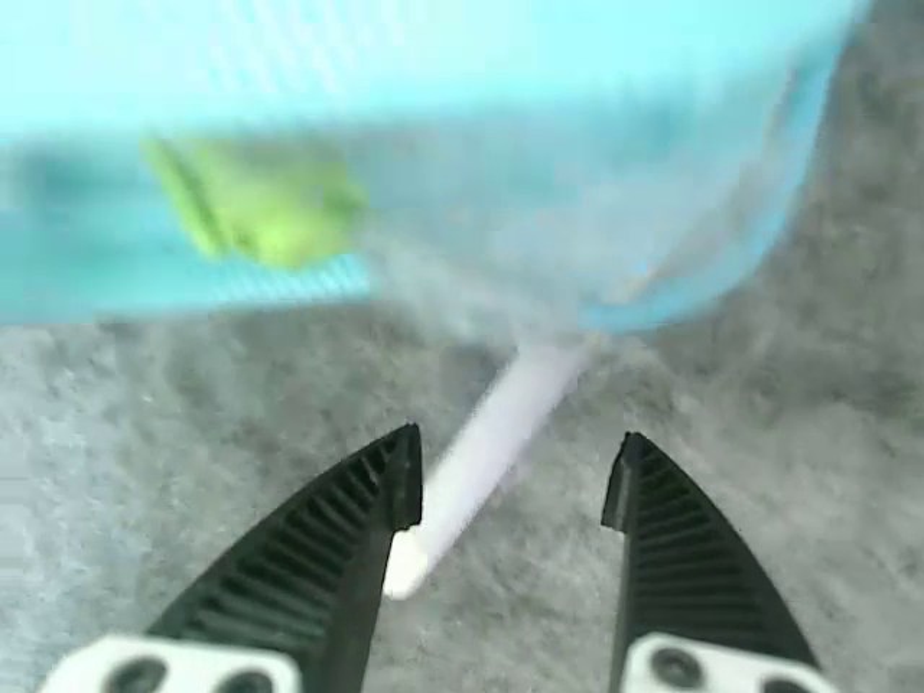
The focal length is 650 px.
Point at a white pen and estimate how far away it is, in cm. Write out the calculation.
Location: (484, 446)
Endpoints: (450, 444), (499, 479)
Size in pixels = sqrt((499 - 450)**2 + (479 - 444)**2) = 60 px
True size ~ 1.4 cm
Distance = focal length * true size / size in pixels = 650 * 1.4 / 60 = 15.2 cm
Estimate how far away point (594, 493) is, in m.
0.144
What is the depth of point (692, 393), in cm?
13.5
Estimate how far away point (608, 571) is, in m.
0.148
